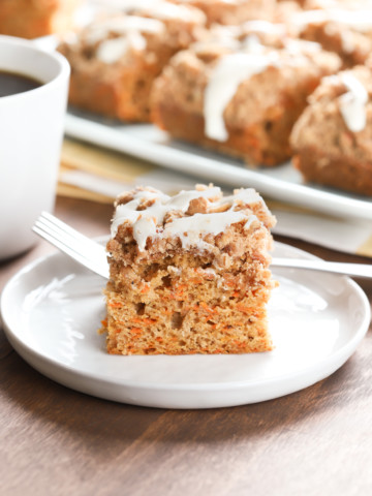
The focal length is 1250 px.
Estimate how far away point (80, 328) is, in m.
0.473
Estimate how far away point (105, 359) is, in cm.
45.4
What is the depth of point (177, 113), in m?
0.648
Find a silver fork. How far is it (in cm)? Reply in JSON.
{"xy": [72, 243], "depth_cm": 50.3}
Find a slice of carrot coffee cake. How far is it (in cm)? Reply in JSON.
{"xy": [188, 274], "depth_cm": 45.5}
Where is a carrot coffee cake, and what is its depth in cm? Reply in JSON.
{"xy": [239, 95], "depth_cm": 62.1}
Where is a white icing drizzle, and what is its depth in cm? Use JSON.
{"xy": [185, 223], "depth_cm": 45.3}
